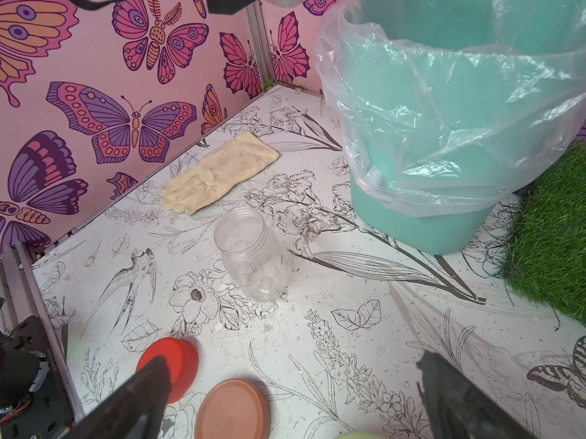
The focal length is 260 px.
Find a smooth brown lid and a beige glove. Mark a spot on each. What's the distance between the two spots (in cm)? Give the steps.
Smooth brown lid: at (233, 417), depth ~ 28.7 cm
Beige glove: at (243, 157), depth ~ 57.1 cm
Difference in the image plane ~ 34.2 cm
Depth difference = 57.1 - 28.7 = 28.4 cm
Distance = sqrt(difference in the image plane**2 + depth difference**2) = sqrt(34.2**2 + 28.4**2) = 44.5 cm
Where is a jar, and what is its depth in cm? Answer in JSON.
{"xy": [245, 240], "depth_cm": 29.5}
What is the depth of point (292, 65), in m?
0.726
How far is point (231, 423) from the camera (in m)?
0.284
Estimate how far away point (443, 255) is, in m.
0.372
